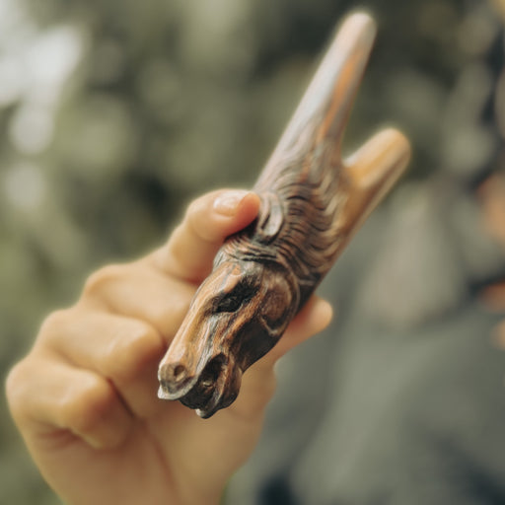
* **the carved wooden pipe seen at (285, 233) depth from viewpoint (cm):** 23
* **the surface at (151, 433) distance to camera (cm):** 28
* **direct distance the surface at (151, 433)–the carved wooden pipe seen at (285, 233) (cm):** 10
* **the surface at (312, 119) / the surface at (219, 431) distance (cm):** 11
